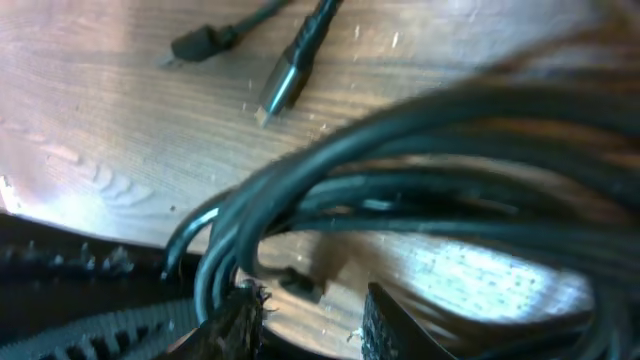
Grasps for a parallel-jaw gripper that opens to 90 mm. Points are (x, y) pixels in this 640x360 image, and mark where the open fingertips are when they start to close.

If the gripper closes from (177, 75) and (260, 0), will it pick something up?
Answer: Yes

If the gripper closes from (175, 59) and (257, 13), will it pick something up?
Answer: Yes

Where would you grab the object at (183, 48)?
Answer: [[199, 4], [223, 84]]

